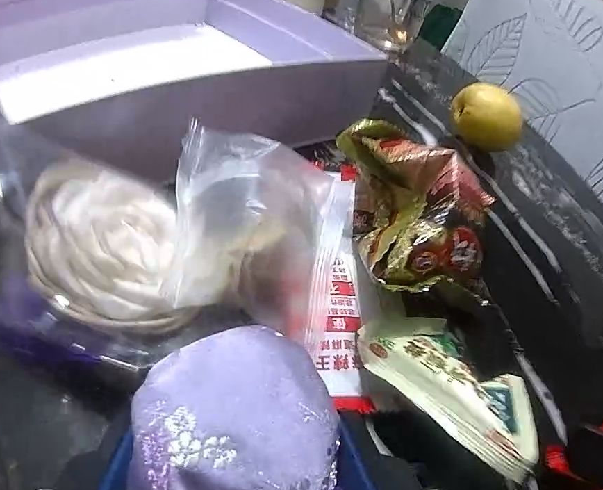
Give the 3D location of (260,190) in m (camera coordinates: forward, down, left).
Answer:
(0.155, -0.020, 0.015)

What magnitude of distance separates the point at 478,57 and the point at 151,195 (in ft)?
1.753

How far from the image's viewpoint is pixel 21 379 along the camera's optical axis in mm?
123

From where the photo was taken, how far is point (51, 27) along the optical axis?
278 millimetres

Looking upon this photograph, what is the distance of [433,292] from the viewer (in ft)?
0.553

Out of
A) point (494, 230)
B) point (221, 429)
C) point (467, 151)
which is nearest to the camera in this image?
point (221, 429)

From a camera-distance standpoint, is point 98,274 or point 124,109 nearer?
point 98,274

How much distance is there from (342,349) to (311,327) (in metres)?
0.015

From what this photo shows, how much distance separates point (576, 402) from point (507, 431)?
0.380 ft

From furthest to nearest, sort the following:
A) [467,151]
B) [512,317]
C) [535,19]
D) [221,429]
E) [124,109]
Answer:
[535,19], [467,151], [512,317], [124,109], [221,429]

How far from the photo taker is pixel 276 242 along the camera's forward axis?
15.1 centimetres

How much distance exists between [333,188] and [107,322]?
0.350ft

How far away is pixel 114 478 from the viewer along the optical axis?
0.073 meters

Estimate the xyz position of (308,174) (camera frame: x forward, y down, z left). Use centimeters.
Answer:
(17.4, -2.9, -0.3)

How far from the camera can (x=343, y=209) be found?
0.185m

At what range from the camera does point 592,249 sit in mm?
283

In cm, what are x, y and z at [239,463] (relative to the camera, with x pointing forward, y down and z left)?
(8.5, 4.8, 1.3)

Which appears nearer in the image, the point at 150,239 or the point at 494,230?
the point at 150,239

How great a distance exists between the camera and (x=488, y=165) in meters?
0.313

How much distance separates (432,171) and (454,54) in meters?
0.470

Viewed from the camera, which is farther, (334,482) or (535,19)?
(535,19)

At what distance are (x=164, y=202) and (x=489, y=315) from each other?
0.534 ft

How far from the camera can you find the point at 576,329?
0.216 metres
